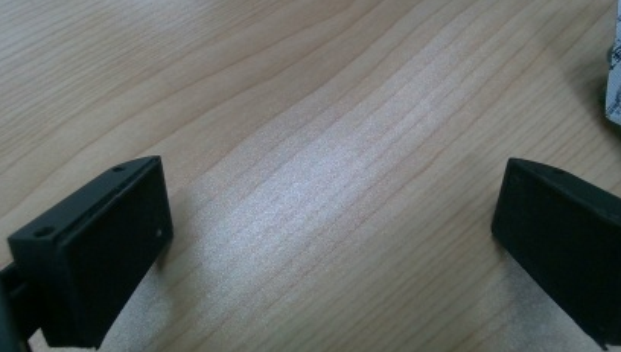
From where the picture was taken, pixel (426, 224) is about 4 in away.
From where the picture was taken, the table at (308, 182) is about 4 in away.
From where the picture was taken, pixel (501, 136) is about 4 in away.
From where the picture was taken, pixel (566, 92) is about 5 in away.
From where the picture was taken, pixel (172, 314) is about 4 in away.
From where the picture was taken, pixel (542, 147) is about 4 in away.
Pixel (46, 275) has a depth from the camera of 2 in.
